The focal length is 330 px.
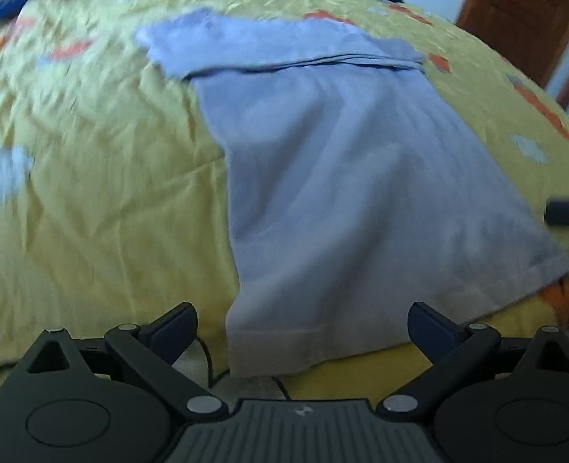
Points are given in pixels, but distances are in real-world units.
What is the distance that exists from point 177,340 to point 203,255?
72mm

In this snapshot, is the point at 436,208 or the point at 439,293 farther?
the point at 436,208

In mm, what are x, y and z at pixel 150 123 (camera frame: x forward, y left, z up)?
(244, 108, 85)

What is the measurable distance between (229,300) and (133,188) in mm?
100

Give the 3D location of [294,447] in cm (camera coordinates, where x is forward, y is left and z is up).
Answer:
(4.9, -0.1, -3.7)

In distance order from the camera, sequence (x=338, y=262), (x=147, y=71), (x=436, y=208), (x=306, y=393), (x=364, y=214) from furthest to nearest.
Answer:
(x=147, y=71), (x=436, y=208), (x=364, y=214), (x=338, y=262), (x=306, y=393)

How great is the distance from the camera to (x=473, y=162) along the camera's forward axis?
29.3cm

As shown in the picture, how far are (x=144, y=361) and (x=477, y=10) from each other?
2605 mm

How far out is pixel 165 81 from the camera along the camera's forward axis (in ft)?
0.946

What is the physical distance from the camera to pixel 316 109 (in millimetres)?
286

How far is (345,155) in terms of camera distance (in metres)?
0.245

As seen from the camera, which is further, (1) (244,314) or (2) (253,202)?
(2) (253,202)

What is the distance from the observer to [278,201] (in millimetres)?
213

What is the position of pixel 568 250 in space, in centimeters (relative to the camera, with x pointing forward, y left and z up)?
(25.1, -28.9, -2.2)

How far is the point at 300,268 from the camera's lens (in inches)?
7.10

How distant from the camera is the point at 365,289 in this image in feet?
0.606

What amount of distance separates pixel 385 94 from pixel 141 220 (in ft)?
0.950

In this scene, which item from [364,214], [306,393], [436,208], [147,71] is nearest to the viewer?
[306,393]

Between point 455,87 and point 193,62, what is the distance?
38.1cm

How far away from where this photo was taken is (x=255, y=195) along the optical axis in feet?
0.681

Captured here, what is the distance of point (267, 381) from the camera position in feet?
0.481

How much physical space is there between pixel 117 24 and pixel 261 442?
530mm
